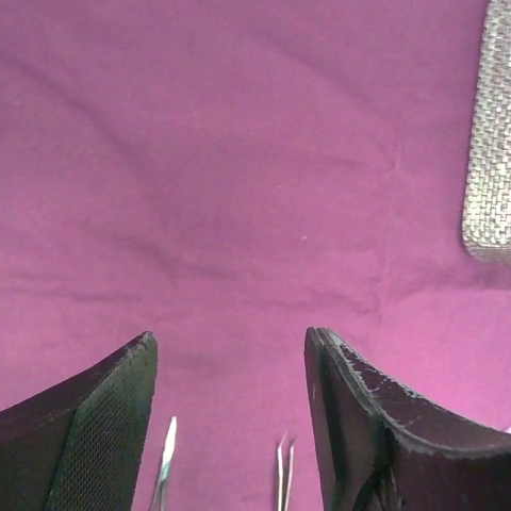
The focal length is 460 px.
Question: Could you estimate how far the cloth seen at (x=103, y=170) is from the fingertips of the gripper? Report lengths in millimeters. A rough figure will do. Don't use digits.
Answer: one hundred sixty-four millimetres

